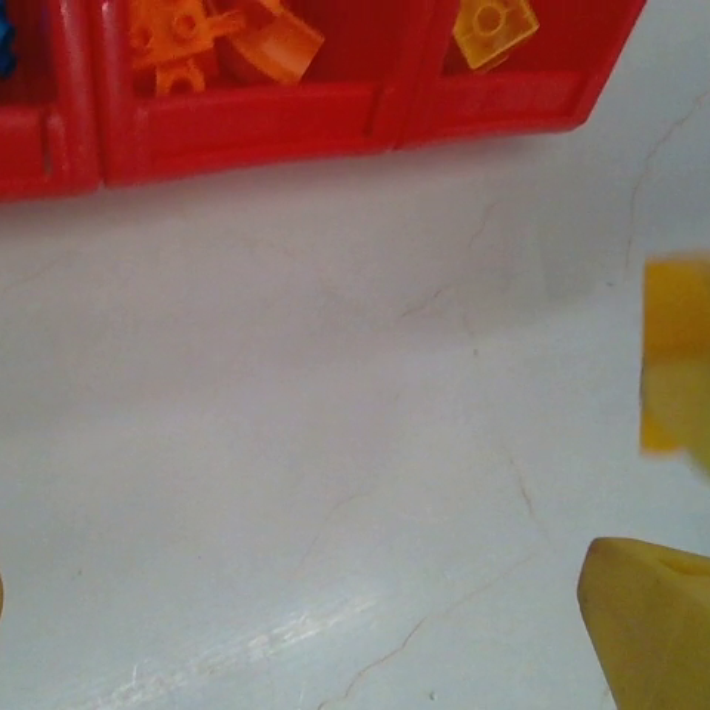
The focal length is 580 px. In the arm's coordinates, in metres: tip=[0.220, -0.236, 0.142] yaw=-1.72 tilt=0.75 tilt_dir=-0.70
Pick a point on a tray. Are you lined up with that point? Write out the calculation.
Tray: at (234, 141)
Going straight down, the gripper lands at: (133, 508)
Offset right in the picture ≈ 0.023 m
Offset up in the picture ≈ 0.124 m
Picture right, in the arm's axes = (cos(yaw), sin(yaw)) = (cos(-1.72), sin(-1.72)) = (-0.149, -0.989)
Picture up, in the arm's axes = (-sin(yaw), cos(yaw)) = (0.989, -0.149)
Move = offset right * picture right + offset up * picture up = 0.023 * (-0.149, -0.989) + 0.124 * (0.989, -0.149) = (0.119, -0.041) m
New position = tip + move = (0.220, -0.236) + (0.119, -0.041) = (0.339, -0.277) m
Distance to move = sqrt(0.119^2 + (-0.041)^2) = 0.126 m
Lined up (within 0.02 m)? 0.126 >= 0.02, so no
